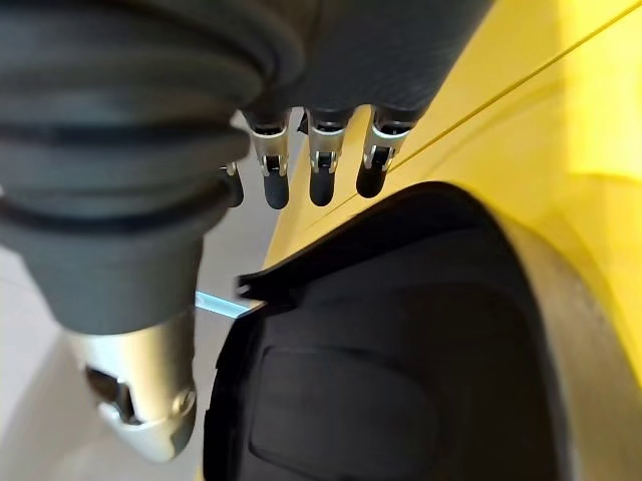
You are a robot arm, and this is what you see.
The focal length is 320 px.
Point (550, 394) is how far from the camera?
6.8 cm
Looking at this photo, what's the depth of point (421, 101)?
8.7 cm
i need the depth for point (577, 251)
12.4 cm
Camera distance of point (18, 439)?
47.7 cm
